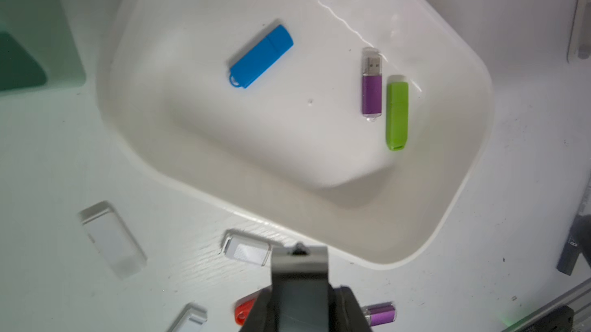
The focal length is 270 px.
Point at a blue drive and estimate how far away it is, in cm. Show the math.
Position in the image: (259, 59)
Opposite edges: (231, 84), (288, 32)
Size in the image = sqrt((288 - 231)^2 + (84 - 32)^2) = 77 px
Real size ≈ 5.6 cm
Distance = focal length * real size / size in the image = 270 * 5.6 / 77 = 19.6 cm
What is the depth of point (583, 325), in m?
0.47
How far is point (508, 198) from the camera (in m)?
0.33
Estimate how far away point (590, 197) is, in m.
0.38
